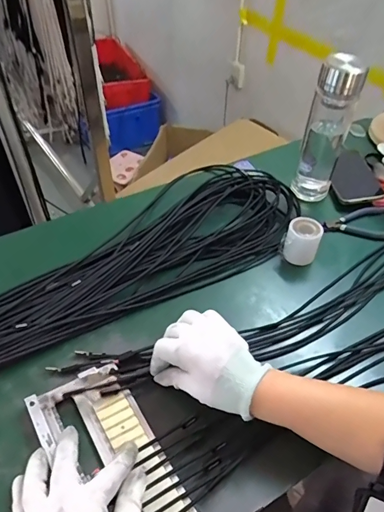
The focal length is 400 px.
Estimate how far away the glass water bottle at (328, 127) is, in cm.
63.6
